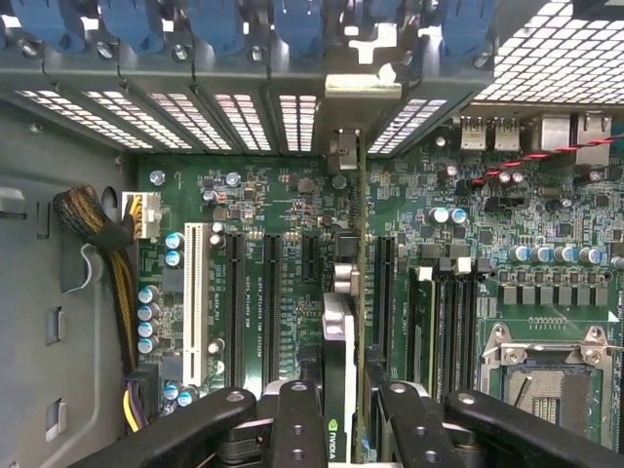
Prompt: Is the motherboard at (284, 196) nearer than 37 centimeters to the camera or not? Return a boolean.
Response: true

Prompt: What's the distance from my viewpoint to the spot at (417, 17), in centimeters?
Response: It's 10.1 centimeters away.

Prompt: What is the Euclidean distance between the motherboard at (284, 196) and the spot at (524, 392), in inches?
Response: Approximately 6.8 inches.

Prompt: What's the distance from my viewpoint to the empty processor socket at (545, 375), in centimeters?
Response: That's 21.5 centimeters.

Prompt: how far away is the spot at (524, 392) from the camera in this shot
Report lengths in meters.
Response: The camera is 0.211 meters from the spot at (524, 392).

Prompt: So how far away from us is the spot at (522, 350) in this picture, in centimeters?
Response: Around 21.4 centimeters.

